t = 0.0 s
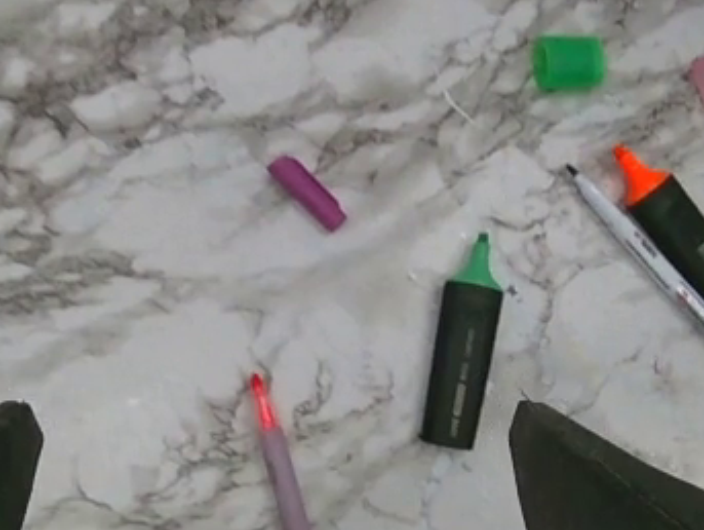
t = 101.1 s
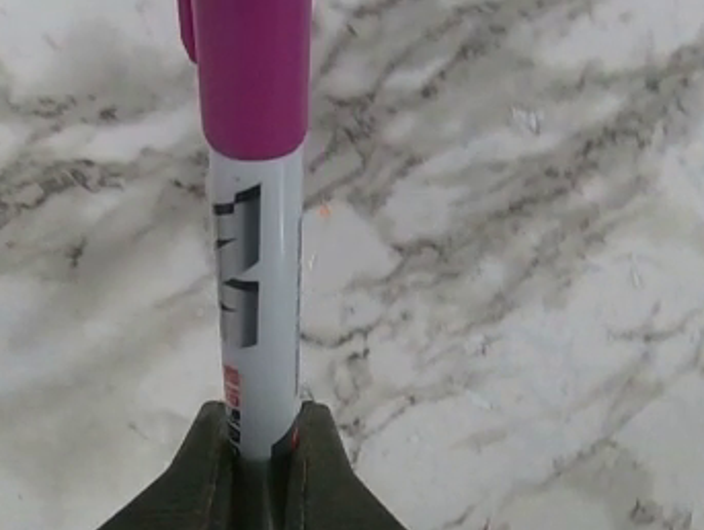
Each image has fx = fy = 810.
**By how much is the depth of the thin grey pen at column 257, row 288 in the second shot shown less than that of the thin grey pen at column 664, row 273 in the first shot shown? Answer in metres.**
0.298 m

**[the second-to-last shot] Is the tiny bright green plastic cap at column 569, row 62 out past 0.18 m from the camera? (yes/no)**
Yes

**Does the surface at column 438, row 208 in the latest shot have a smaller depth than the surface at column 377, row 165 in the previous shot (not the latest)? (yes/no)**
Yes

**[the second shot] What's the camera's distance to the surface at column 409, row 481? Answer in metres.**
0.255 m

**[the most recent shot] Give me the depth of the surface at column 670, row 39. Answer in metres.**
0.247 m

